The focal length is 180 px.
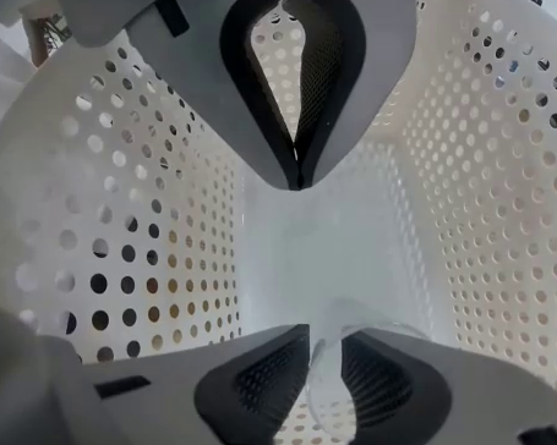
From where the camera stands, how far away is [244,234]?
236 millimetres

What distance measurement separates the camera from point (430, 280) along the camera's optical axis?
170 millimetres

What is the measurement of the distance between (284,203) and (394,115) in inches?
7.40

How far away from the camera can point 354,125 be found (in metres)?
0.07

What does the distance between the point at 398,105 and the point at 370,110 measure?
0.637 feet

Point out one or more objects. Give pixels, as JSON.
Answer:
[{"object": "clear cup", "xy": [326, 389]}]

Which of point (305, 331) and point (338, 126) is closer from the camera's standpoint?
point (338, 126)

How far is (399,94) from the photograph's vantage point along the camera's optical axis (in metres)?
0.17

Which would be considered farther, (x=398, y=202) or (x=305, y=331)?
(x=398, y=202)

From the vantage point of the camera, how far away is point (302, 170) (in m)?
0.09

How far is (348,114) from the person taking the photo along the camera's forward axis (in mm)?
62

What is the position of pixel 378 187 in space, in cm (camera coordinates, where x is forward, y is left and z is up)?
(22.8, -13.5, 5.0)

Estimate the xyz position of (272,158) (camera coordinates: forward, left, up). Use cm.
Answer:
(8.0, 0.3, 2.8)

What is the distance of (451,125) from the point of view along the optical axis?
12.7 centimetres

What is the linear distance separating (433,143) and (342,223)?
0.15m

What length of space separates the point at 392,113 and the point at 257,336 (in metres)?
0.28

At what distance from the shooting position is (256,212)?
24.2cm

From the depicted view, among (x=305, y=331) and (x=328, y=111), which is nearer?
(x=328, y=111)
